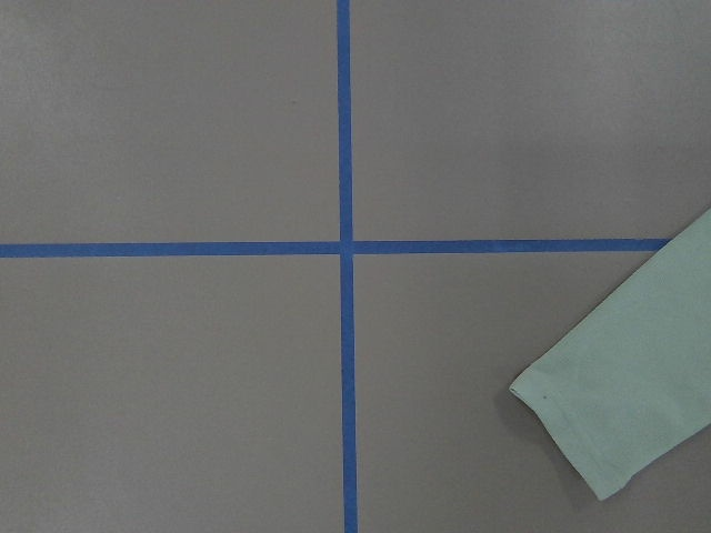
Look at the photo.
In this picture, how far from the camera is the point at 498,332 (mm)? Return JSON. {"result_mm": 401}
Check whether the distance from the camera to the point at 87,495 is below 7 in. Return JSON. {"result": false}
